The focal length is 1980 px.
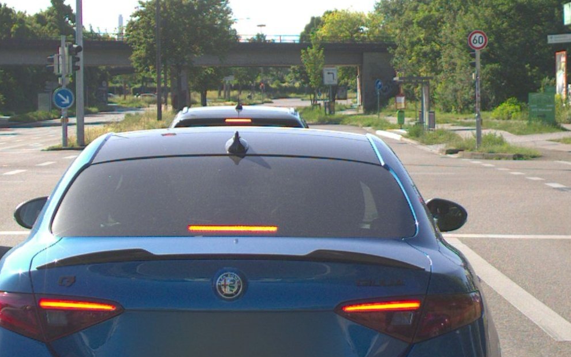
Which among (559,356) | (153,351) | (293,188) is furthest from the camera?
(559,356)

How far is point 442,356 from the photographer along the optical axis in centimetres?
621

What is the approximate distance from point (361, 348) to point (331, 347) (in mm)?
105

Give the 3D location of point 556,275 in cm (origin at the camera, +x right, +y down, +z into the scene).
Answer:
(245, 86, 1785)

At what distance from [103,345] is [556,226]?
61.7 ft

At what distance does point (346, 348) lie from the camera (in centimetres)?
617

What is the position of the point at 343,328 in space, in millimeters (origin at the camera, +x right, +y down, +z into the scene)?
(180, 465, 6177)

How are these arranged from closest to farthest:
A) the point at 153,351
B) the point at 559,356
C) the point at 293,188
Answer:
the point at 153,351
the point at 293,188
the point at 559,356

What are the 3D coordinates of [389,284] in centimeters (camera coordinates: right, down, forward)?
(33, 33, 619)

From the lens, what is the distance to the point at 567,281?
56.7 feet

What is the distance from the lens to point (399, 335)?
20.4 feet

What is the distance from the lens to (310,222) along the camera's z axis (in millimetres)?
6579

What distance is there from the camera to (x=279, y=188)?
6796 mm

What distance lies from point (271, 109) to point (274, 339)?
1168cm

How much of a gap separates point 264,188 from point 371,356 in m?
0.87

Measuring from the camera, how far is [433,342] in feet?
20.4

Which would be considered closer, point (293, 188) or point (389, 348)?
point (389, 348)

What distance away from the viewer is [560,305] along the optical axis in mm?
15171

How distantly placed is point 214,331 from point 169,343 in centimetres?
14

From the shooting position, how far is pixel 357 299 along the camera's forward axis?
6.15 metres

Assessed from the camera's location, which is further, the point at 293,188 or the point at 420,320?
the point at 293,188

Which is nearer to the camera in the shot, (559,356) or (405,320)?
(405,320)

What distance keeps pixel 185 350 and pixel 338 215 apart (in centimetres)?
75
